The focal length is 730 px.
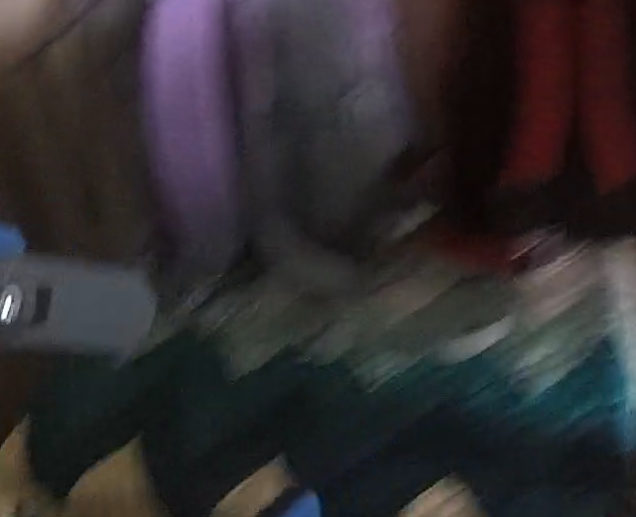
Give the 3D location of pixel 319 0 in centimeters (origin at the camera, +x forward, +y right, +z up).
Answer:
(67.3, -0.5, 24.4)

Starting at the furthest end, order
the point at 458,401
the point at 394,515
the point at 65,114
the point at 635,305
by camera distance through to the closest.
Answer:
the point at 65,114 > the point at 635,305 > the point at 458,401 > the point at 394,515

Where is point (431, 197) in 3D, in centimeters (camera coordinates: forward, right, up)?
(80.9, 12.3, 6.7)

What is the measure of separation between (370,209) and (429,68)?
186mm

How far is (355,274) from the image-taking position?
2.705 feet

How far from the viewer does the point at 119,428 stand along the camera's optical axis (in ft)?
2.262

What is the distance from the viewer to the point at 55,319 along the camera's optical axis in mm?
166

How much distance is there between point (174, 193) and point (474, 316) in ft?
1.069

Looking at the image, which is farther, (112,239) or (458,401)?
(112,239)

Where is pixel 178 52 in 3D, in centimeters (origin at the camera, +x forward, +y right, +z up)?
(67.7, -13.7, 19.5)

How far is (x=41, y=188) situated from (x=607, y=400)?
2.824ft

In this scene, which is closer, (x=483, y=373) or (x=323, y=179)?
(x=483, y=373)

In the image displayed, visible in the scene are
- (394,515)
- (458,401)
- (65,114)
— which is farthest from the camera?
(65,114)

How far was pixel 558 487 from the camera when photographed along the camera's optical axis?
526mm

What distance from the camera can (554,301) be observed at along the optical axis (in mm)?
737

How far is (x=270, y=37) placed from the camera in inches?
27.19

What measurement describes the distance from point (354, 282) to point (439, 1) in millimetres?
337

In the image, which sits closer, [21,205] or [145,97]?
[145,97]

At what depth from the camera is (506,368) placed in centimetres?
66.1

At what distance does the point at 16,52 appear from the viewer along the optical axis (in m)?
0.990

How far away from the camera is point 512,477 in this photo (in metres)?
0.544

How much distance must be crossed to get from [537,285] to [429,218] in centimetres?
13.8

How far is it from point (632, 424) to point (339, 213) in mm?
388
